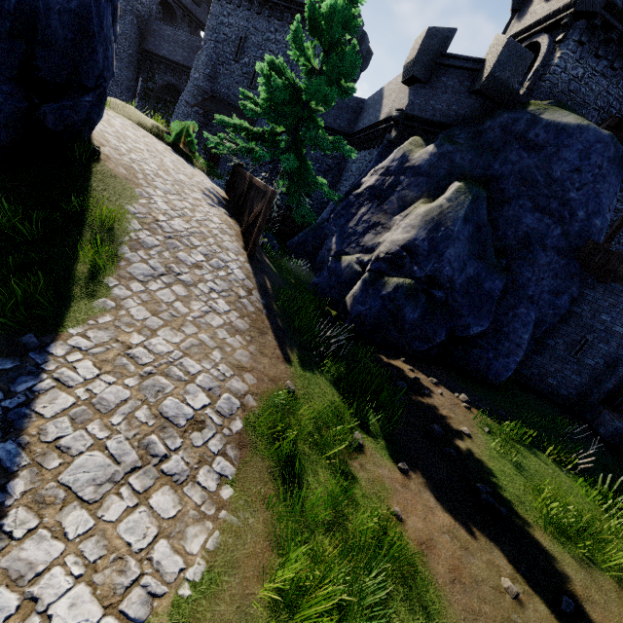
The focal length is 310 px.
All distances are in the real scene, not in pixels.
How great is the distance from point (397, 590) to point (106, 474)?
11.5 ft

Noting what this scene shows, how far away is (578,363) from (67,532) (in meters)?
15.6

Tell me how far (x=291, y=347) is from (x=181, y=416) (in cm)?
320

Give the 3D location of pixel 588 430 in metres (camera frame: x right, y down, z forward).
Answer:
(9.67, 4.16, 10.88)

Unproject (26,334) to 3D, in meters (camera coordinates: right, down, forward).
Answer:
(-3.96, 0.32, 4.34)

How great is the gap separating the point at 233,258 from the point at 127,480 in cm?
574

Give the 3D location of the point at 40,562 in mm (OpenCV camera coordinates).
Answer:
(-2239, 2070, 2572)

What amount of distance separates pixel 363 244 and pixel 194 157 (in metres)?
10.3

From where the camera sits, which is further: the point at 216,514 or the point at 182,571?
the point at 216,514

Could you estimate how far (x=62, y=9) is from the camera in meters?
4.93

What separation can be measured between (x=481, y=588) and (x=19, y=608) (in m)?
4.90

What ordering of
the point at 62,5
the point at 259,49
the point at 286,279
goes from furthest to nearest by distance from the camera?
1. the point at 259,49
2. the point at 286,279
3. the point at 62,5

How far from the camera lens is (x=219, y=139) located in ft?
40.9

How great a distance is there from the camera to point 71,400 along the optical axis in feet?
12.5

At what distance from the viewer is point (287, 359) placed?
21.4ft

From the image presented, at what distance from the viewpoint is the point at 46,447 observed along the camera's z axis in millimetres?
3295

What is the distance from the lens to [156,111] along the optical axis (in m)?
34.2

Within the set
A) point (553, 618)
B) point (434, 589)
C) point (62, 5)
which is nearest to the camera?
point (434, 589)

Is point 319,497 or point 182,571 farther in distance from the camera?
point 319,497

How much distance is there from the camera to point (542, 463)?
731 centimetres

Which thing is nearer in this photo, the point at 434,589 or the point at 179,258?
the point at 434,589

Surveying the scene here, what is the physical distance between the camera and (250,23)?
81.5 ft

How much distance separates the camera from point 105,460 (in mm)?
3412
